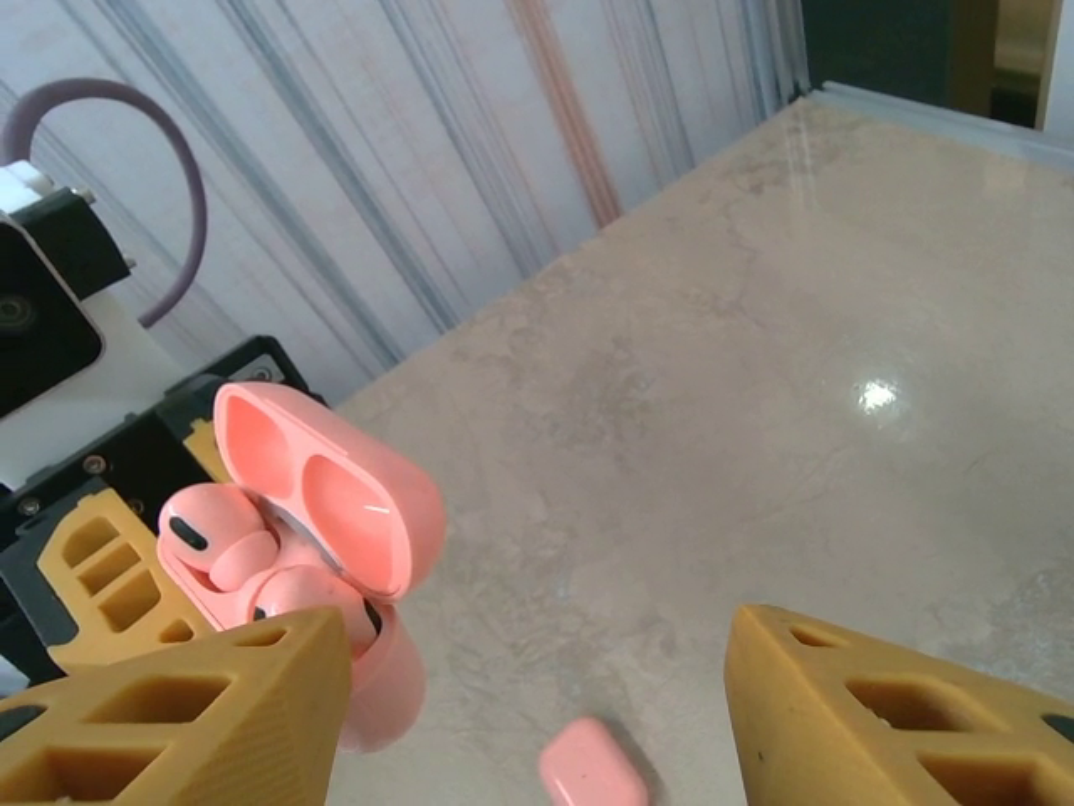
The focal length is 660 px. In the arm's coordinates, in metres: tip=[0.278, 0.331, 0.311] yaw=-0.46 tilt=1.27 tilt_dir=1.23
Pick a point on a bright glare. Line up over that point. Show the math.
Bright glare: at (876, 398)
Spot straight below the gripper: below the image
Error right in the image ~ 0.128 m
Error up in the image ~ 0.270 m
Image right, in the arm's axes = (cos(yaw), sin(yaw)) = (cos(-0.46), sin(-0.46)) = (0.896, -0.444)
Image up, in the arm's axes = (-sin(yaw), cos(yaw)) = (0.444, 0.896)
Move = error right * image right + error up * image up = 0.128 * (0.896, -0.444) + 0.270 * (0.444, 0.896) = (0.235, 0.185) m
Goal = tip + move = (0.278, 0.331) + (0.235, 0.185) = (0.513, 0.516) m
Length of the move = sqrt(0.235**2 + 0.185**2) = 0.299 m
Already lined up (within 0.02 m)? 0.299 >= 0.02, so no
